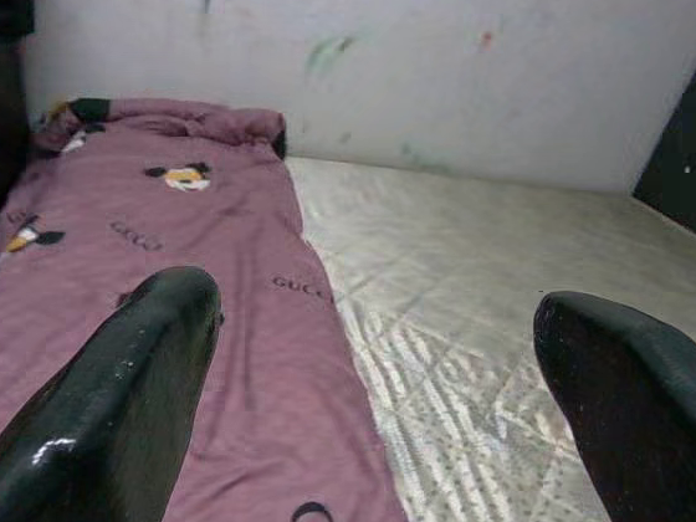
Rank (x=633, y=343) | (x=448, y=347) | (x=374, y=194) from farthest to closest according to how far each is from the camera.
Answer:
1. (x=374, y=194)
2. (x=448, y=347)
3. (x=633, y=343)

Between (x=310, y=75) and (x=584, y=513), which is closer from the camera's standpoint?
(x=584, y=513)

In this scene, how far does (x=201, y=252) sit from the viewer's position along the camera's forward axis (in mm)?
814

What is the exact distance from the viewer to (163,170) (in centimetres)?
102.8

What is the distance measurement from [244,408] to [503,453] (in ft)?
1.03

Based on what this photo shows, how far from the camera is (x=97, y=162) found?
3.319ft

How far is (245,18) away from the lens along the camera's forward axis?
1209 mm

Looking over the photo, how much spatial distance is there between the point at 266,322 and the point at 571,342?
2.035 ft

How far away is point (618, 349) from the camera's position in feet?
0.25

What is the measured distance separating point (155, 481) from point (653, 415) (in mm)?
70

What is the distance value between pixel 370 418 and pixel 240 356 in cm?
17.6

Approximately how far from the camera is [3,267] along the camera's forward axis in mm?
704

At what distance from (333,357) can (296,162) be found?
0.78 metres

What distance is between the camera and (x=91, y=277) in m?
0.71

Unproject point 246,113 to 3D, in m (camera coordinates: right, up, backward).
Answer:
(-0.244, 0.354, -1.226)

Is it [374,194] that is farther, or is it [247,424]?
[374,194]

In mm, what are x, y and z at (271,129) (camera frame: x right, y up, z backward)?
(-184, 316, -1228)

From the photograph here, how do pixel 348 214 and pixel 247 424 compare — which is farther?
pixel 348 214

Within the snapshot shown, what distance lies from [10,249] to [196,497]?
0.52m

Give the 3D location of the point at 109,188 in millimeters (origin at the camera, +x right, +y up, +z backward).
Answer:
(-437, 133, -930)

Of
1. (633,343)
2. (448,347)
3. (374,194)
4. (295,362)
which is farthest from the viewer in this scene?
(374,194)

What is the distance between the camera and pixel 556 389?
0.312ft

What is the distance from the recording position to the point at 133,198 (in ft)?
3.00
